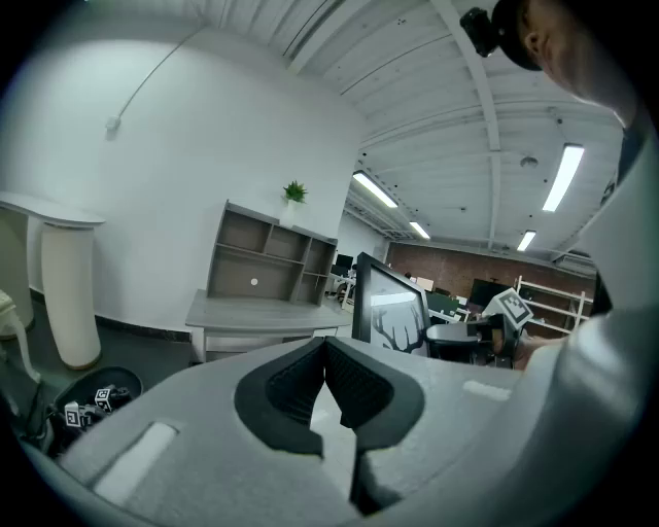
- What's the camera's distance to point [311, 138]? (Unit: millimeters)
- Roughly 1148 mm.
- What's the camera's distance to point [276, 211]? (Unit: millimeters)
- Roughly 1104 mm.
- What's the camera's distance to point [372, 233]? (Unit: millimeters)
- Roughly 5363 mm.
